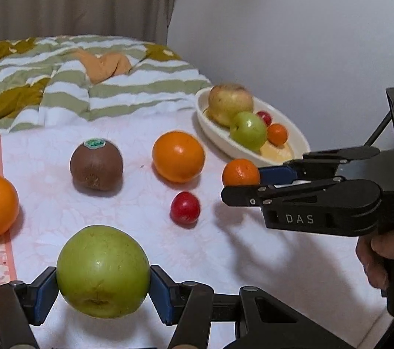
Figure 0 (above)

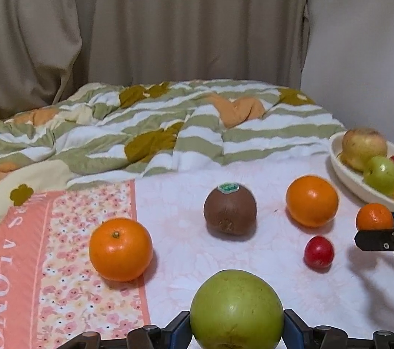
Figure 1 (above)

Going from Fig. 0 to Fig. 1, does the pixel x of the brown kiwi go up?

yes

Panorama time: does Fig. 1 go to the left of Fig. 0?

yes

